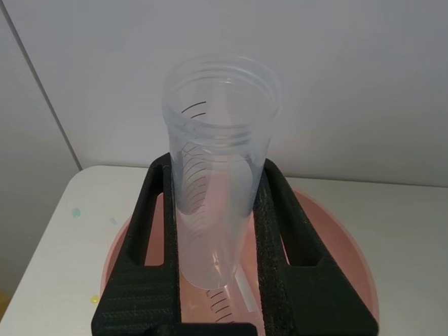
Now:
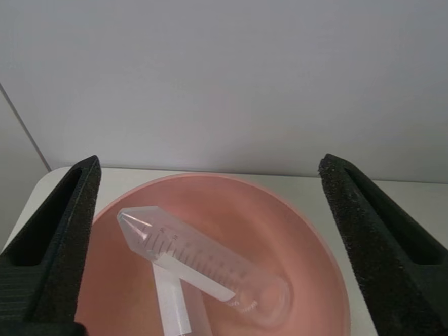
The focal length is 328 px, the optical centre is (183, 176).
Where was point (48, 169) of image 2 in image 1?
[80, 167]
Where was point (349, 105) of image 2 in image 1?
[373, 111]
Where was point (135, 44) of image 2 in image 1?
[173, 51]
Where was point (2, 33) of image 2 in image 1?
[50, 40]
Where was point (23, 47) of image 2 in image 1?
[68, 53]
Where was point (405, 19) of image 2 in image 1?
[431, 31]
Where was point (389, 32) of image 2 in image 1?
[415, 43]
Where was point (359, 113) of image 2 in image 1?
[383, 119]
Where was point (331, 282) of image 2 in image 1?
[358, 276]
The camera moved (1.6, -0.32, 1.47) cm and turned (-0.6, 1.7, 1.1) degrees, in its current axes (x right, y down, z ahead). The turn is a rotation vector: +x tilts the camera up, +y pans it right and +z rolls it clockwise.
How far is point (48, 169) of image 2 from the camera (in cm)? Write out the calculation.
Match in image 1: (80, 167)
Lens distortion: small
With the camera's turn undone = (80, 167) rotated by (0.6, -1.7, -1.1) degrees = (69, 166)
Parallax in x = 69 - 48 = 21 px
Pixels from centre = 69 - 183 = -114 px
Depth = (focal length × move right - pixels from centre × move ahead) / parallax = (328 × 1.6 - (-114) × 1.47) / 21 = (524.8 - (-167.58)) / 21 = 692.38 / 21 = 33.0 cm
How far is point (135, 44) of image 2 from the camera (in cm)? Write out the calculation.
Match in image 1: (173, 51)
Lens distortion: small
With the camera's turn undone = (173, 51) rotated by (0.6, -1.7, -1.1) degrees = (161, 47)
Parallax in x = 161 - 135 = 26 px
Pixels from centre = 161 - 183 = -22 px
Depth = (focal length × move right - pixels from centre × move ahead) / parallax = (328 × 1.6 - (-22) × 1.47) / 26 = (524.8 - (-32.34)) / 26 = 557.14 / 26 = 21.4 cm
